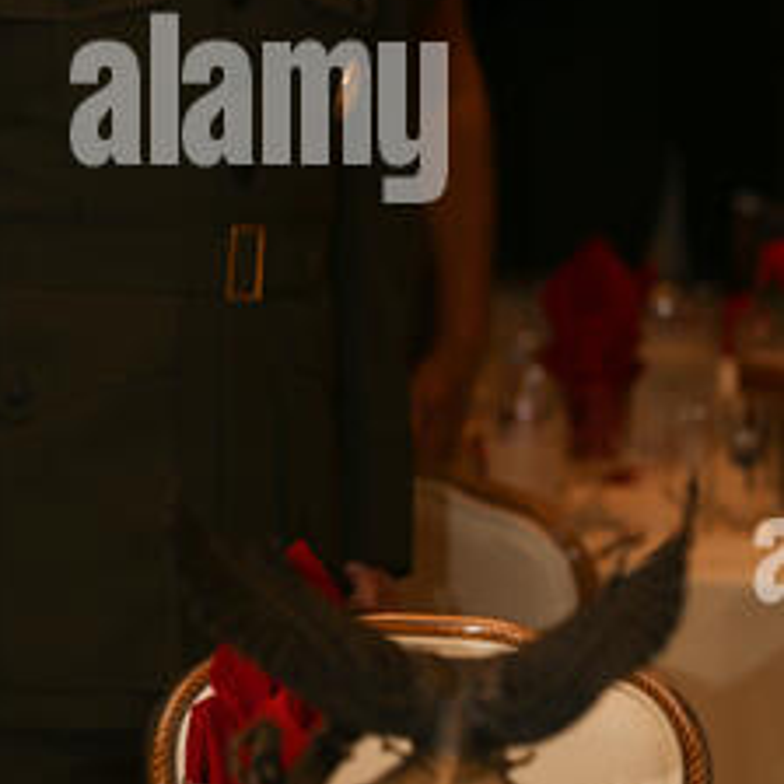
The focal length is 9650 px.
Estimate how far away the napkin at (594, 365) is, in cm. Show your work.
Edge pixels: (599, 241), (579, 461)
Physical size ≈ 17.7 cm
Size in pixels = √((599 - 579)² + (461 - 241)²) = 221 px
Distance = focal length × physical size / size in pixels = 9650 × 17.7 / 221 = 772.9 cm
